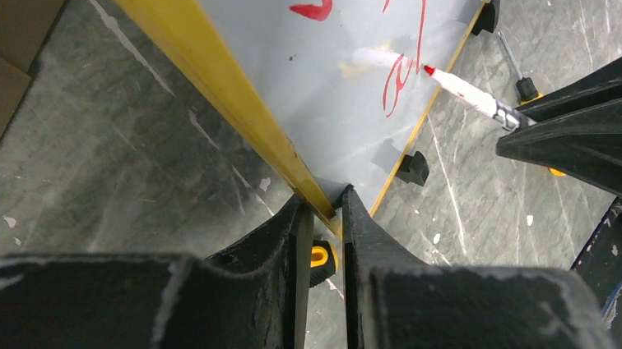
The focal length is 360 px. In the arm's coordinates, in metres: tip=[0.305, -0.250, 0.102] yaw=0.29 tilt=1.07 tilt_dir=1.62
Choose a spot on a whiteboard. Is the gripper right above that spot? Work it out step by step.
Whiteboard: pixel (321, 16)
Spot straight below the gripper: (278, 196)
Error right in the picture ≈ -0.030 m, after correcting for the viewing angle (in raw pixels, the point is right of the landing spot)
Error up in the picture ≈ 0.037 m
Picture right, in the arm's axes = (cos(yaw), sin(yaw)) = (cos(0.29), sin(0.29)) = (0.958, 0.286)
Picture up, in the arm's axes = (-sin(yaw), cos(yaw)) = (-0.286, 0.958)
Move = error right × picture right + error up × picture up = -0.030 × (0.958, 0.286) + 0.037 × (-0.286, 0.958) = (-0.039, 0.027) m
New position = tip + move = (0.305, -0.250) + (-0.039, 0.027) = (0.266, -0.223) m
Distance to move = √((-0.039)² + 0.027²) = 0.047 m
Lined up (within 0.02 m)? 0.047 ≥ 0.02, so no
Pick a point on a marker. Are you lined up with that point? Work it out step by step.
Marker: pixel (493, 108)
Spot straight below the gripper: (278, 196)
Error right in the picture ≈ 0.080 m
Error up in the picture ≈ 0.043 m
Picture right, in the arm's axes = (cos(yaw), sin(yaw)) = (cos(0.29), sin(0.29)) = (0.958, 0.286)
Picture up, in the arm's axes = (-sin(yaw), cos(yaw)) = (-0.286, 0.958)
Move = error right × picture right + error up × picture up = 0.080 × (0.958, 0.286) + 0.043 × (-0.286, 0.958) = (0.064, 0.064) m
New position = tip + move = (0.305, -0.250) + (0.064, 0.064) = (0.369, -0.186) m
Distance to move = √(0.064² + 0.064²) = 0.091 m
Lined up (within 0.02 m)? 0.091 ≥ 0.02, so no
